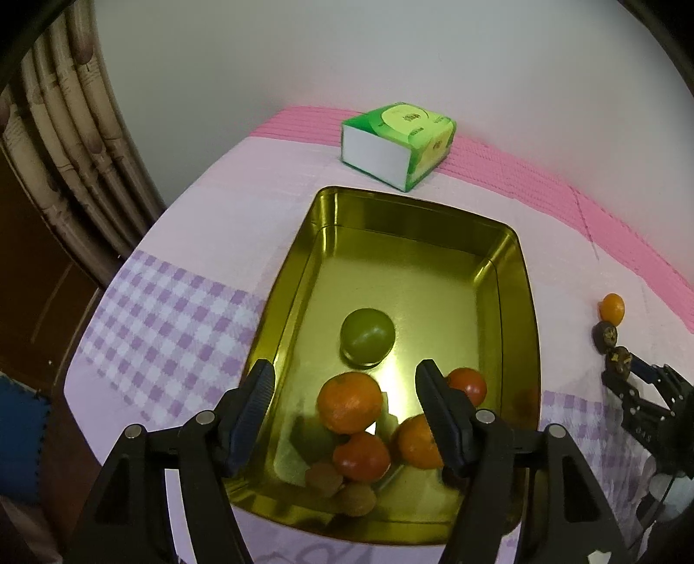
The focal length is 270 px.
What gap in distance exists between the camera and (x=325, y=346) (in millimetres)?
192

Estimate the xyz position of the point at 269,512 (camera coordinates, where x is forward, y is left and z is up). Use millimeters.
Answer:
(105, 41, -117)

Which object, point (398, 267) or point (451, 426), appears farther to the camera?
point (398, 267)

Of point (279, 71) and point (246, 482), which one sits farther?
point (279, 71)

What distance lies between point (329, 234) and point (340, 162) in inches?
5.34

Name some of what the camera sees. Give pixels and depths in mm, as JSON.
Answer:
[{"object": "green fruit", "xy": [367, 341], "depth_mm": 166}, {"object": "gold tin", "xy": [515, 277], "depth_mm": 187}, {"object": "green tissue pack", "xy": [399, 142], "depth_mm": 242}]

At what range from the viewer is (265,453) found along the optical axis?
0.152 metres

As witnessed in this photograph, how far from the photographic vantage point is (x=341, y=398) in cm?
14.2

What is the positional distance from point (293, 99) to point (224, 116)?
0.654 ft

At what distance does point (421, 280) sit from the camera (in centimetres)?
22.2

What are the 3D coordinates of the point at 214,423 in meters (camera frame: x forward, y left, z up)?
(0.070, 0.041, -0.040)

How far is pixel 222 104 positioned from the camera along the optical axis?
0.452 metres

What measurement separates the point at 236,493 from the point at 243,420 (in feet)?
0.282

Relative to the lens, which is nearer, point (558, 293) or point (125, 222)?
point (558, 293)

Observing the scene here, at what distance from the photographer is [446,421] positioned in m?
0.074

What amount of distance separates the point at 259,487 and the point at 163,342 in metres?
0.141

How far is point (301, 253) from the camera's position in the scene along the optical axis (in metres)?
0.197

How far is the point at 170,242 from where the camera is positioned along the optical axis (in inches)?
9.61
